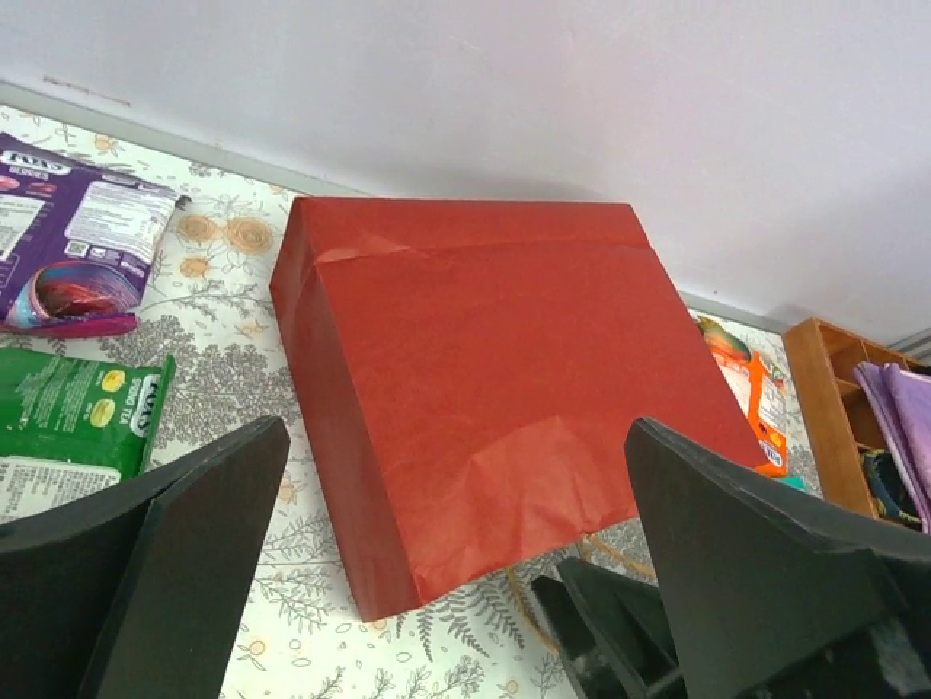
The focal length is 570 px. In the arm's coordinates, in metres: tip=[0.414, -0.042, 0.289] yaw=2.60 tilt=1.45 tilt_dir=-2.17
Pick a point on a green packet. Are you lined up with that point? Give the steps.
Green packet: pixel (79, 418)
Going straight down, the gripper lands at: (279, 592)
Error right in the image: about -0.136 m
Error up in the image: about 0.084 m
Image right, in the arm's axes = (cos(yaw), sin(yaw)) = (cos(2.60), sin(2.60)) = (-0.857, 0.516)
Image up, in the arm's axes = (-sin(yaw), cos(yaw)) = (-0.516, -0.857)
Move = error right * image right + error up * image up = -0.136 * (-0.857, 0.516) + 0.084 * (-0.516, -0.857) = (0.073, -0.142) m
New position = tip + move = (0.414, -0.042) + (0.073, -0.142) = (0.487, -0.184) m
Distance to move = sqrt(0.073^2 + (-0.142)^2) = 0.160 m
Lined up (within 0.02 m)? 0.160 >= 0.02, so no
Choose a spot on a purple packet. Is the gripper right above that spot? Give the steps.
Purple packet: pixel (82, 226)
Going straight down, the gripper lands at: (279, 592)
Error right in the image: about -0.177 m
Error up in the image: about 0.223 m
Image right, in the arm's axes = (cos(yaw), sin(yaw)) = (cos(2.60), sin(2.60)) = (-0.857, 0.516)
Image up, in the arm's axes = (-sin(yaw), cos(yaw)) = (-0.516, -0.857)
Move = error right * image right + error up * image up = -0.177 * (-0.857, 0.516) + 0.223 * (-0.516, -0.857) = (0.037, -0.282) m
New position = tip + move = (0.414, -0.042) + (0.037, -0.282) = (0.451, -0.324) m
Distance to move = sqrt(0.037^2 + (-0.282)^2) = 0.284 m
Lined up (within 0.02 m)? 0.284 >= 0.02, so no
